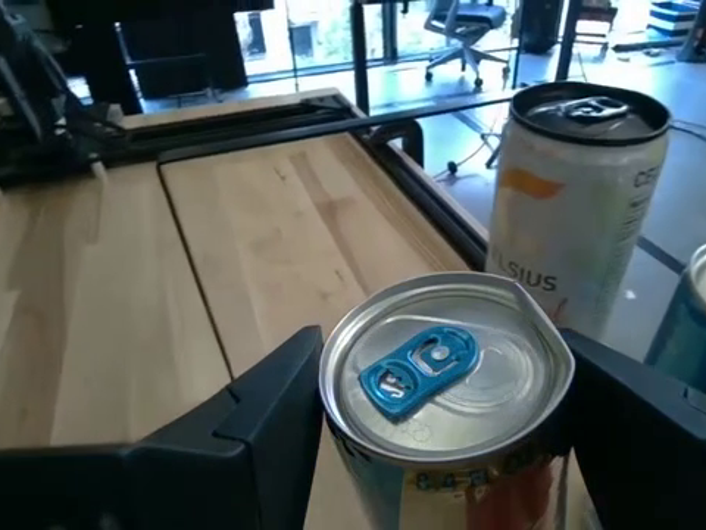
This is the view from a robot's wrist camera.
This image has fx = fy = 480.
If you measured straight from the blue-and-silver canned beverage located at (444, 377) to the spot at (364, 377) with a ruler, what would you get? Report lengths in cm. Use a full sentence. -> The vector from the blue-and-silver canned beverage located at (444, 377) to the spot at (364, 377) has a length of 1.6 centimetres.
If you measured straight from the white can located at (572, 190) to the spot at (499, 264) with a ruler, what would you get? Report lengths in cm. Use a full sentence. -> The vector from the white can located at (572, 190) to the spot at (499, 264) has a length of 4.8 centimetres.
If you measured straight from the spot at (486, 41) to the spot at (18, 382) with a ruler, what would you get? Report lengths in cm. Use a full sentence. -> The vector from the spot at (486, 41) to the spot at (18, 382) has a length of 379.4 centimetres.
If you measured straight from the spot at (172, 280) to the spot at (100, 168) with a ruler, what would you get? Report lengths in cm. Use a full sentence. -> The vector from the spot at (172, 280) to the spot at (100, 168) has a length of 25.2 centimetres.
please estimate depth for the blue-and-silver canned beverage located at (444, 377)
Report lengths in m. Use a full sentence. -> The distance from the camera to the blue-and-silver canned beverage located at (444, 377) is 0.094 metres.
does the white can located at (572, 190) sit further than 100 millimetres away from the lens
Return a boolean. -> true
